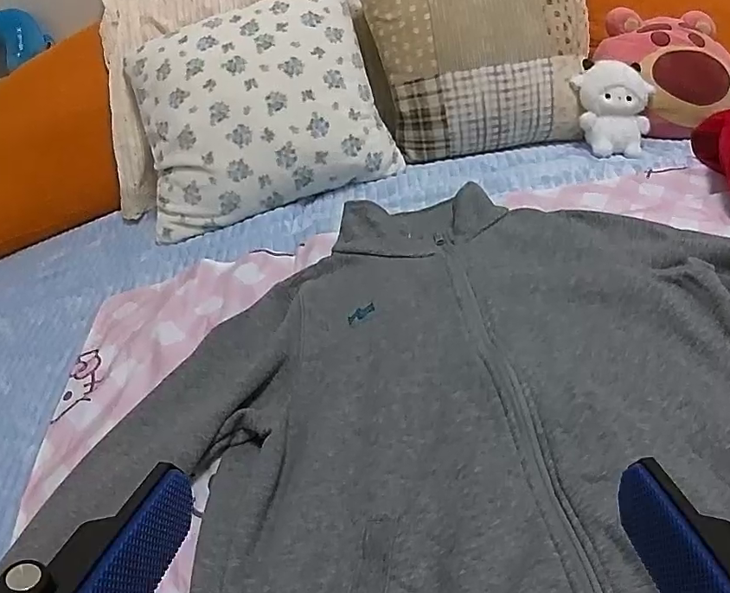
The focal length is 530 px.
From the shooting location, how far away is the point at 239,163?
798 mm

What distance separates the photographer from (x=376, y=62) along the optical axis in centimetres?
87.7

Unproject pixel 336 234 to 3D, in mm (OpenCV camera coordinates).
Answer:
(-38, -83, 715)

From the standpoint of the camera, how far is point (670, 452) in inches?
12.19

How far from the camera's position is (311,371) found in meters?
0.474

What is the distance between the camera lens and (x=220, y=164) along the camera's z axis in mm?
796

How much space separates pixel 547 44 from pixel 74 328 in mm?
866

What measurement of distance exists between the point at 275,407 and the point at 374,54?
686 millimetres

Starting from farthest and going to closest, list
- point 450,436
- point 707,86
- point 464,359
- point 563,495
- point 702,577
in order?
point 707,86 → point 464,359 → point 450,436 → point 563,495 → point 702,577

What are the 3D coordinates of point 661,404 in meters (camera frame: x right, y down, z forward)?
(0.221, 0.079, 0.348)

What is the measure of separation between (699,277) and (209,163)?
0.693m

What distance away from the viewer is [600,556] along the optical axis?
26.2cm

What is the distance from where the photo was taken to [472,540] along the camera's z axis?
0.297 meters

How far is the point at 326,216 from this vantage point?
79.5 centimetres

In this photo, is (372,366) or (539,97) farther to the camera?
(539,97)

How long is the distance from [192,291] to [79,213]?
20.03 inches

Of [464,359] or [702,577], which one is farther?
[464,359]

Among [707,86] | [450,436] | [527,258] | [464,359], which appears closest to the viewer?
[450,436]

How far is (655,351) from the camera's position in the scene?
0.395 meters

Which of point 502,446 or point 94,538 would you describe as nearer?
point 94,538

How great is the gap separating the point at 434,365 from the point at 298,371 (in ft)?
0.415

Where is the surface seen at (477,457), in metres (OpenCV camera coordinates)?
(0.076, 0.110, 0.346)

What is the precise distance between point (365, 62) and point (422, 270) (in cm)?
50.6
